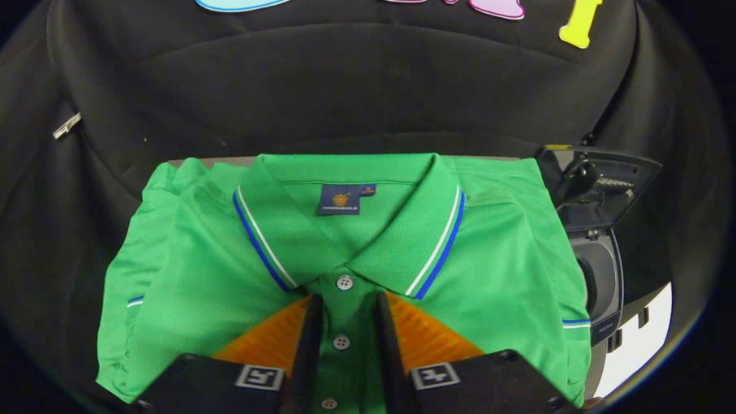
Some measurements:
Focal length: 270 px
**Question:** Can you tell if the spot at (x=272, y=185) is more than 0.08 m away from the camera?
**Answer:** Yes.

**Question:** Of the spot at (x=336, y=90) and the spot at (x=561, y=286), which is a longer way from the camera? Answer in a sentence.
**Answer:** The spot at (x=336, y=90) is the more distant one.

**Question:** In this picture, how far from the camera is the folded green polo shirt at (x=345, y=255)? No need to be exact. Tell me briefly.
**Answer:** Estimated at 0.16 m.

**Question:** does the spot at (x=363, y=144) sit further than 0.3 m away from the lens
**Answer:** Yes.

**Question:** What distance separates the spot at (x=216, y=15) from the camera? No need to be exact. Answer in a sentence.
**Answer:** It's about 0.35 m away.

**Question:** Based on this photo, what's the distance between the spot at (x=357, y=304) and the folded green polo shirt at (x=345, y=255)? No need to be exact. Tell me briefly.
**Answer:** ~0.03 m

